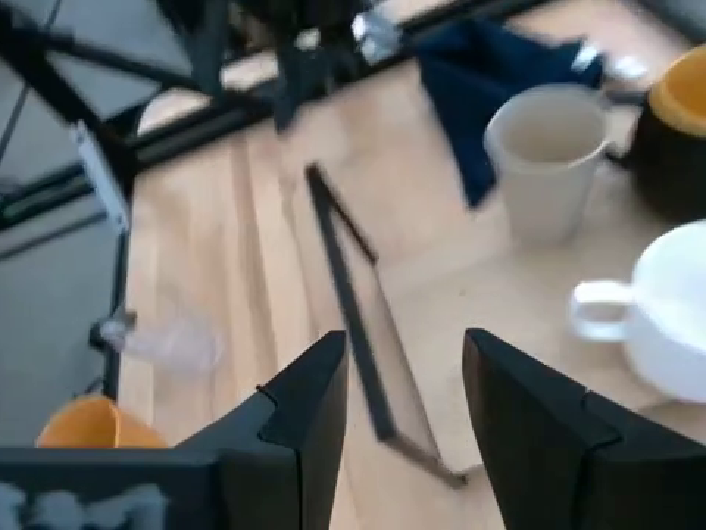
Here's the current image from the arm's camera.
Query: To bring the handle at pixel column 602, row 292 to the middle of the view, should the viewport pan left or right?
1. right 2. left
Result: 1. right
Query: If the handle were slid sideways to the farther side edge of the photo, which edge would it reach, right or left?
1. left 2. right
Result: 1. left
